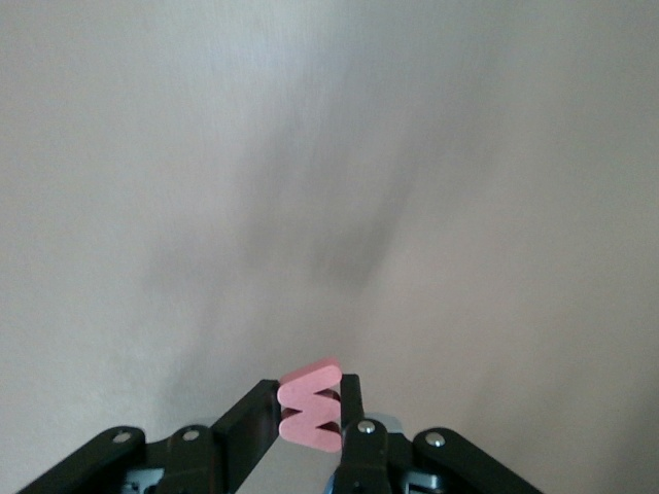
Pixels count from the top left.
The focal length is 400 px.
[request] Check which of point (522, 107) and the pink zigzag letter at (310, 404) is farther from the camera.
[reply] point (522, 107)
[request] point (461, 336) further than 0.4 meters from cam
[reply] nope
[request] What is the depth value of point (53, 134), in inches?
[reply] 7.6 inches
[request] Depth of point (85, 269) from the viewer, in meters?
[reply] 0.206 meters
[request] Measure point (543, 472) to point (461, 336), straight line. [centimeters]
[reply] 13.0 centimeters
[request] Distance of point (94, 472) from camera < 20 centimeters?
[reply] yep
